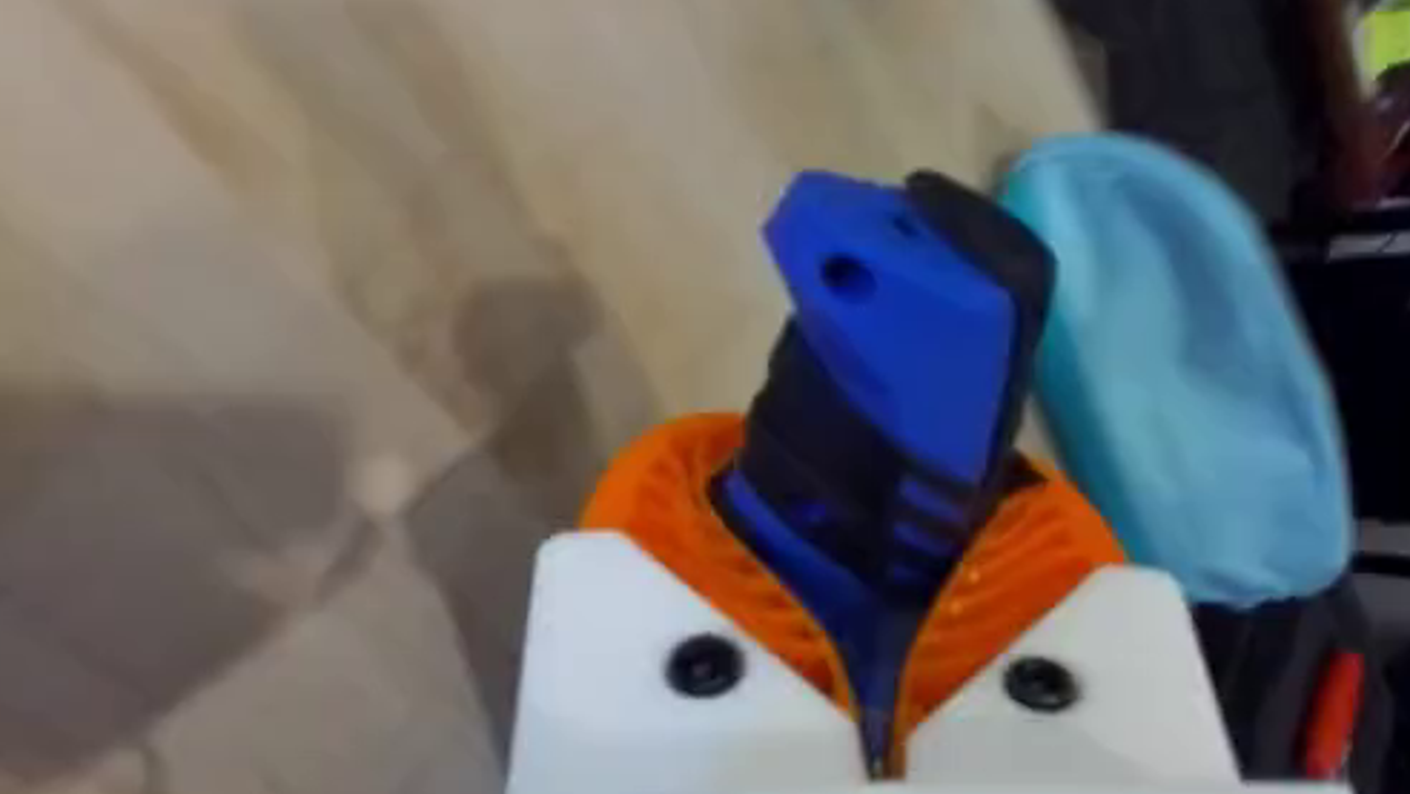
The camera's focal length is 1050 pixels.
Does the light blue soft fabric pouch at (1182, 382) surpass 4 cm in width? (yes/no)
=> Yes
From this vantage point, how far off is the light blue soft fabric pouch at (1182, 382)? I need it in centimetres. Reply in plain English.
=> 40.0 cm from the camera.
